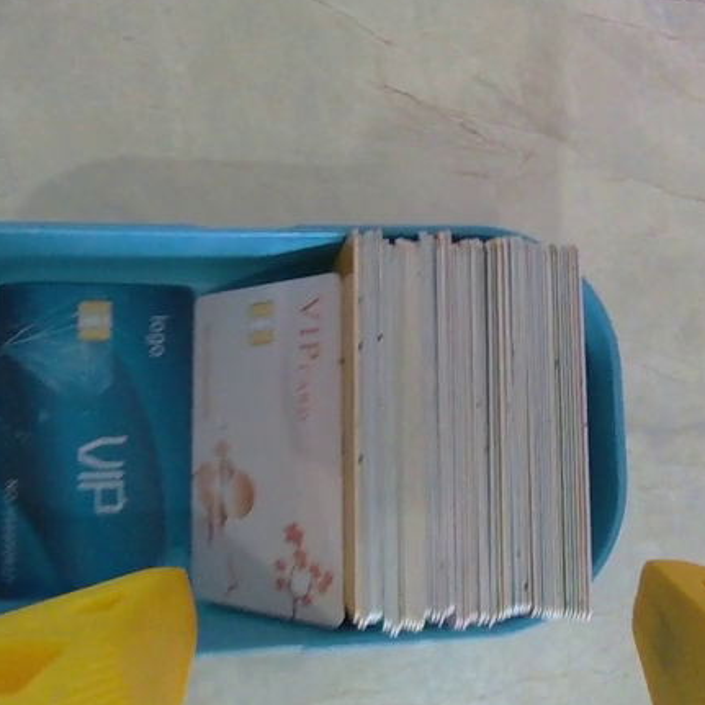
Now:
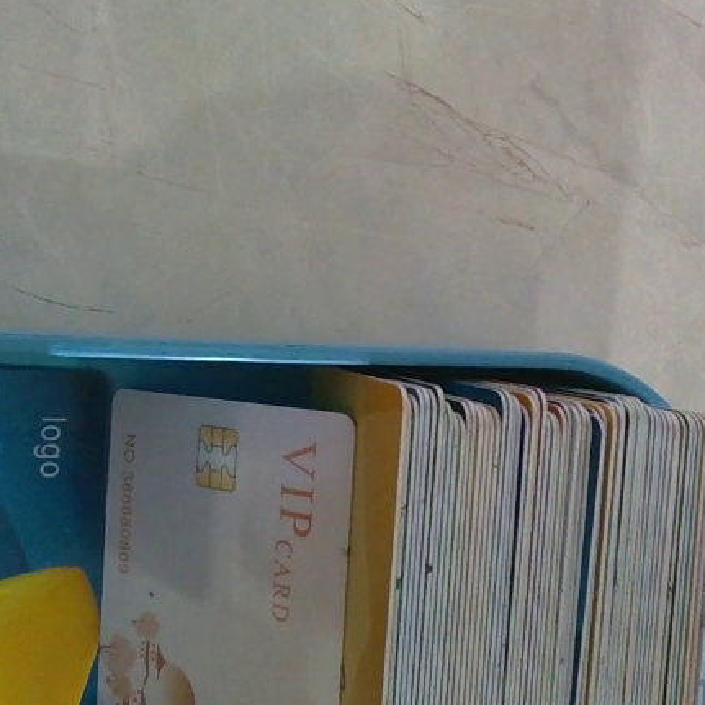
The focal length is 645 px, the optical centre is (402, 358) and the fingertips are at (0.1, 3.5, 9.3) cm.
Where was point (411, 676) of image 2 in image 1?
[373, 409]
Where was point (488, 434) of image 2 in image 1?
[411, 254]
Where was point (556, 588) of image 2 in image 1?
[469, 353]
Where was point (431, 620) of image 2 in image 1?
[384, 372]
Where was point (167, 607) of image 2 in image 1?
[233, 433]
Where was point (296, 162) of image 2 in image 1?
[310, 145]
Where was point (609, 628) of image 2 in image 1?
[511, 383]
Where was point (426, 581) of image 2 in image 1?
[378, 346]
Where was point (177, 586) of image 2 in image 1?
[239, 416]
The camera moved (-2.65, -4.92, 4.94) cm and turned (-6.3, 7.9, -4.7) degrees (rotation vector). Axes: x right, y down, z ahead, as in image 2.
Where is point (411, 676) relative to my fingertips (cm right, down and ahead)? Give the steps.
Match in image 1: (373, 409)
Lens distortion: small
Corrected for the turn = (373, 409) rotated by (6.3, -7.9, 4.7) degrees = (282, 332)
Disparity in y = 332 - 676 = -344 px
Pixels from centre = 332 - 358 = -26 px
Depth = (focal length * move down - pixels from centre * move ahead) / disparity = (645 * (-4.92) - (-26) * 4.94) / (-344) = (-3173.4 - (-128.44)) / (-344) = -3044.96 / (-344) = 8.9 cm
Right of the camera = (x - centre x) * depth / focal length = (411 - 402) * 8.9 / 645 = 0.1 cm
Down from the camera = (y - centre y) * depth / focal length = (676 - 358) * 8.9 / 645 = 4.4 cm
From the fingertips = (right, down, depth) - fingertips = (0.1, 4.4, 8.9) - (0.1, 3.5, 9.3) = (0.0, 0.9, -0.4) cm
Is that point where the fingertips would close? yes
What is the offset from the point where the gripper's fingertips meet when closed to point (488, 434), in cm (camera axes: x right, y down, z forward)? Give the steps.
Match in image 1: (411, 254)
Lens distortion: small
Corrected for the turn = (411, 254) rotated by (6.3, -7.9, 4.7) degrees = (333, 176)
Disparity in y = 176 - 434 = -258 px
Pixels from centre = 176 - 358 = -182 px
Depth = (focal length * move down - pixels from centre * move ahead) / disparity = (645 * (-4.92) - (-182) * 4.94) / (-258) = (-3173.4 - (-899.08)) / (-258) = -2274.32 / (-258) = 8.8 cm
Right of the camera = (x - centre x) * depth / focal length = (488 - 402) * 8.8 / 645 = 1.2 cm
Down from the camera = (y - centre y) * depth / focal length = (434 - 358) * 8.8 / 645 = 1.0 cm
From the fingertips = (right, down, depth) - fingertips = (1.2, 1.0, 8.8) - (0.1, 3.5, 9.3) = (1.1, -2.5, -0.5) cm
Is that point where the fingertips would close? no
